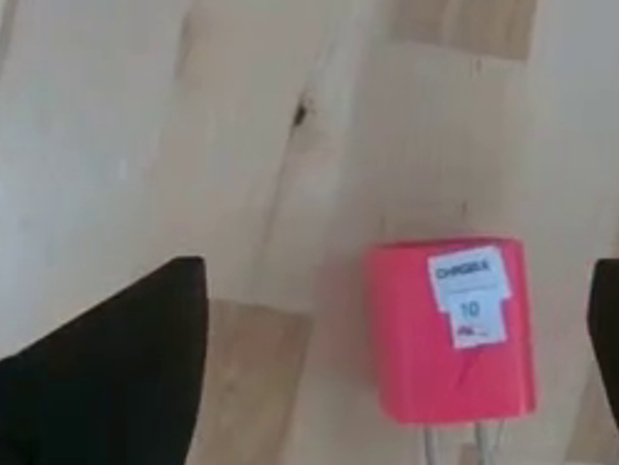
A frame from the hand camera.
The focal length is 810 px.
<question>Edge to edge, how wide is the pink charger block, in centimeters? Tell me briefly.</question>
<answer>Close to 3.4 cm.</answer>
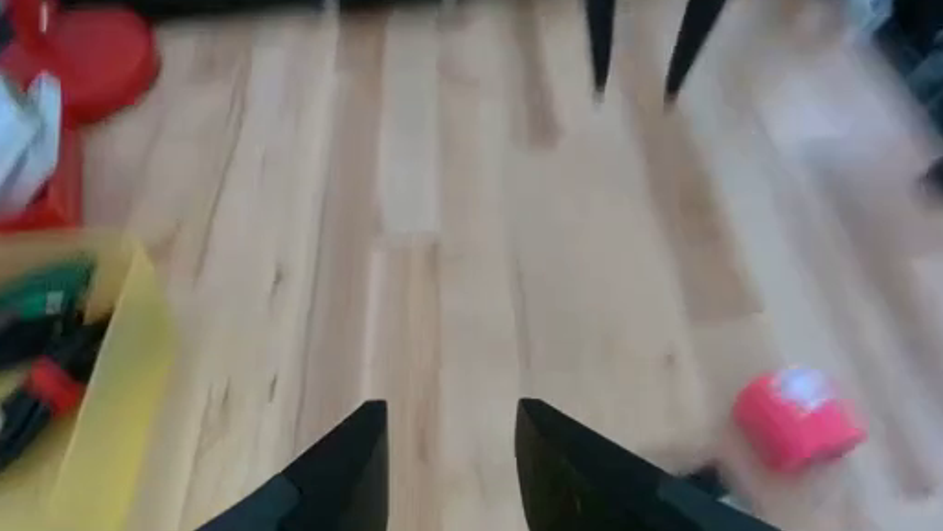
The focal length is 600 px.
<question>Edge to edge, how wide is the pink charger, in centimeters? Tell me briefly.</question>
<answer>Close to 4.2 cm.</answer>
